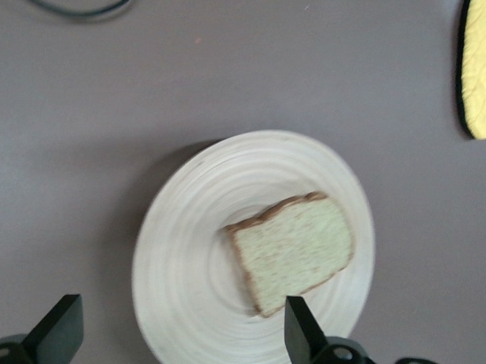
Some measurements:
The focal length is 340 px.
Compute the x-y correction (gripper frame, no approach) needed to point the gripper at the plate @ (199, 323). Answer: Shift 3 mm right and 111 mm down.
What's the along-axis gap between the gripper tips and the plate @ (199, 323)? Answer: The plate @ (199, 323): 212 mm.
